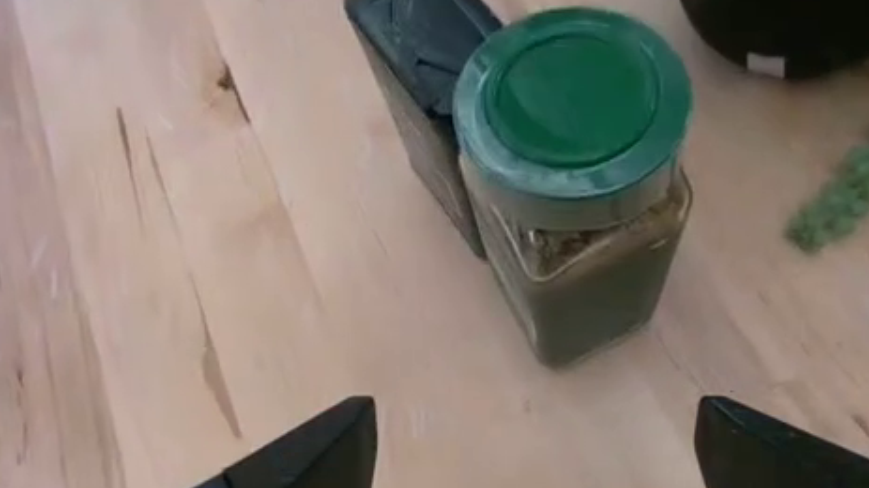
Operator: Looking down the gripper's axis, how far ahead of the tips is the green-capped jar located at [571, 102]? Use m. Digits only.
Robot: 0.024
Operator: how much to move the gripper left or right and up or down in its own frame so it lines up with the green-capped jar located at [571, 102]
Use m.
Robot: 0.005 right / 0.054 up
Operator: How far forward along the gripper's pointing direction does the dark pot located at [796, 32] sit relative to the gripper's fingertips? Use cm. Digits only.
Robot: 11.5
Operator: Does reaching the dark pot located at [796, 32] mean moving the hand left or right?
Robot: right
